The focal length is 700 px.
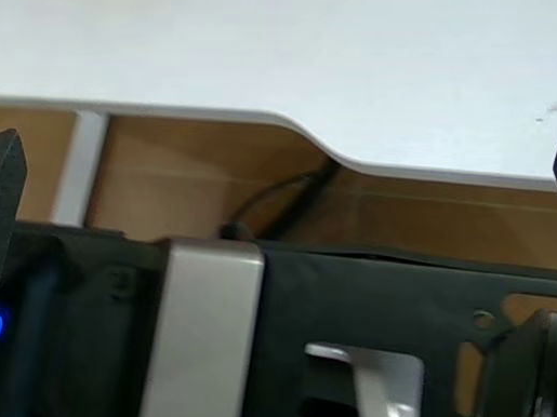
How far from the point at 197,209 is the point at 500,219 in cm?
44.7

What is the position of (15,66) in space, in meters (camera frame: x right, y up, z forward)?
(-0.179, 0.096, 0.458)

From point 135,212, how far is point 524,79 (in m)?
0.86

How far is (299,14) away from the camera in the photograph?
40.0 cm

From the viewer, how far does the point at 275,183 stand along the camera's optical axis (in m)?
1.07

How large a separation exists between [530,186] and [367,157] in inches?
3.11

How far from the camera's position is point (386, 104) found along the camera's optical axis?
0.37 metres

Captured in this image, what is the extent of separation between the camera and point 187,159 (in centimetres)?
112.4

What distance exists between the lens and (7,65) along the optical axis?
0.46 meters

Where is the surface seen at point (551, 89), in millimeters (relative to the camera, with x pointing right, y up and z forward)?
(130, 58, 345)

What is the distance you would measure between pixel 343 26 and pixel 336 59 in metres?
0.02

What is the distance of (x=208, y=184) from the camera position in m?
1.10

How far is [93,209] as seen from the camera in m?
1.16

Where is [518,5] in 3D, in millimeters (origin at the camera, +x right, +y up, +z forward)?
(122, 104, 363)

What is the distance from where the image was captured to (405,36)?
1.236 feet

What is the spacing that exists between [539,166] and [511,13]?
0.277ft

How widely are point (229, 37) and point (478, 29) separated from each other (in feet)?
0.46

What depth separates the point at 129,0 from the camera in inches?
17.45
